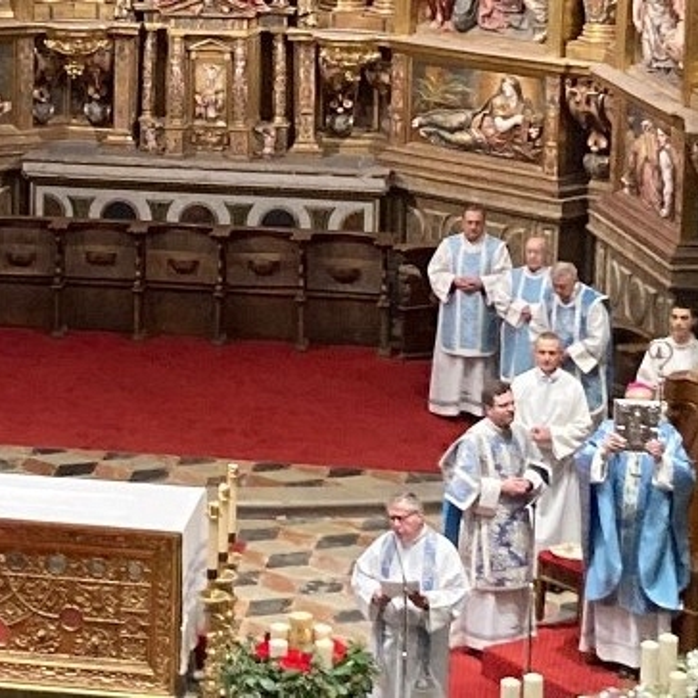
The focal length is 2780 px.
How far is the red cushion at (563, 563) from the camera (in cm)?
1473.4
